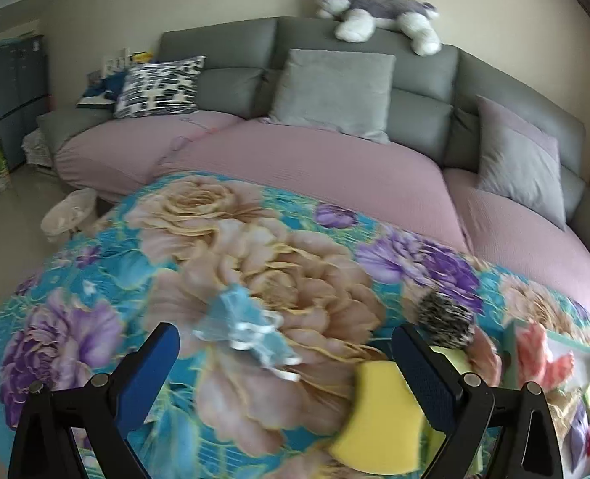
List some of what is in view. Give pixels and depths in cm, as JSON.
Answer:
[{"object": "floral cloth", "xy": [125, 266], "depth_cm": 27.5}, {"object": "light-blue mask", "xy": [244, 327], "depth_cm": 18.6}]

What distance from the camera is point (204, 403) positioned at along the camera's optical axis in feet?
0.60

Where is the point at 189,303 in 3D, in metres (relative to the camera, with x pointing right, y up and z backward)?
(-0.114, -0.068, -0.256)

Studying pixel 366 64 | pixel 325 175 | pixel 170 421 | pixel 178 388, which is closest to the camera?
pixel 170 421

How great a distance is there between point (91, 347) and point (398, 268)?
15.27 inches

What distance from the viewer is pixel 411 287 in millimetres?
307

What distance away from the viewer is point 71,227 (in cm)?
62.8

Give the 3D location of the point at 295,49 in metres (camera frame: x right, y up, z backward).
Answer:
(0.010, 0.760, -0.829)

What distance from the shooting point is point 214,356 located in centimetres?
21.9

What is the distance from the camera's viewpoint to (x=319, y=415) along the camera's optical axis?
18.5cm

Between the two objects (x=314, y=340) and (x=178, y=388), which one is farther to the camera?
(x=314, y=340)

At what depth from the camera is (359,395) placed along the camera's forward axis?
0.18m

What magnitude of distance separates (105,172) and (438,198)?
0.97 m

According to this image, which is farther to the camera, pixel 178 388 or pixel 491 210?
pixel 491 210

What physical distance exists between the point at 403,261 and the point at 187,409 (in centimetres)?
31.9

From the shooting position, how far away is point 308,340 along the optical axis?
0.786ft

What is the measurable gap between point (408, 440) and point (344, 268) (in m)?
0.22

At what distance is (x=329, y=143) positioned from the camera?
658 millimetres
